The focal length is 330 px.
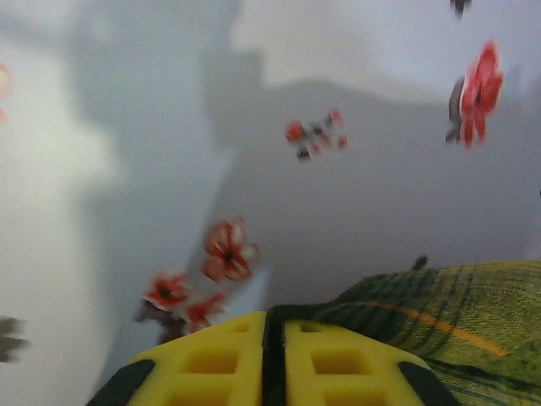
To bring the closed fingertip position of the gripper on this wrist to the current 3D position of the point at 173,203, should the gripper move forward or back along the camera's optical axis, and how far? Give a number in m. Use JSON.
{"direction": "forward", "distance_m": 0.190}

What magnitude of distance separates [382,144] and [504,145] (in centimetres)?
21.7

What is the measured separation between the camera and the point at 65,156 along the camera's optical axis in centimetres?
24.1

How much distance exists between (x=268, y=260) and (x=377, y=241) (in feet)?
0.476

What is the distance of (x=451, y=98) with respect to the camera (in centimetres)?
38.2

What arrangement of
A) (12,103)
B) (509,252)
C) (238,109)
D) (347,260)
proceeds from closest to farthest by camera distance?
(12,103)
(238,109)
(347,260)
(509,252)

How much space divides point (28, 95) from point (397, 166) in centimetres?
34.8

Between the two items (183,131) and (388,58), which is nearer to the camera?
(183,131)

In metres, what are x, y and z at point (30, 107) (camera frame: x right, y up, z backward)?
(-0.164, 0.064, -0.223)

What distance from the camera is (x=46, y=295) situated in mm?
264

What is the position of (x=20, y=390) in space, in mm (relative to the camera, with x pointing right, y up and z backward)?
(-210, -158, -277)

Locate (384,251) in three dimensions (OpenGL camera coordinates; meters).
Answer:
(0.142, -0.061, -0.413)

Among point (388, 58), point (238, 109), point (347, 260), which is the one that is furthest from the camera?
point (347, 260)

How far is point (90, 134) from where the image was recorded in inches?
9.58

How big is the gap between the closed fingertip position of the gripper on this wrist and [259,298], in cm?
26.8

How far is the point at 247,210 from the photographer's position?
1.038 feet

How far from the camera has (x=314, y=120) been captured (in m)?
0.317

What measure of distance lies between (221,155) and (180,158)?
0.117 feet

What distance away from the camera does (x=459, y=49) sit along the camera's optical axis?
1.195 feet

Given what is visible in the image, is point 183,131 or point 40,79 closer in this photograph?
point 40,79

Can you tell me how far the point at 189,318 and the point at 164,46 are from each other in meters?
0.244

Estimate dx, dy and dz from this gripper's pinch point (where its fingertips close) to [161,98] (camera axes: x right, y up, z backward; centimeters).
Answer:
(-8.5, 11.0, -16.1)

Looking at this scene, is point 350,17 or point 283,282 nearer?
point 350,17

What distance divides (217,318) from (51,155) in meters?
0.210

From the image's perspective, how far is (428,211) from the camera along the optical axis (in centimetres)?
42.5

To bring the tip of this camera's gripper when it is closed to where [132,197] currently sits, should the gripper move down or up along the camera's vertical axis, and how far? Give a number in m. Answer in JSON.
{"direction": "up", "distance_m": 0.034}

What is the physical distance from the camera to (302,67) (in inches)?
11.67
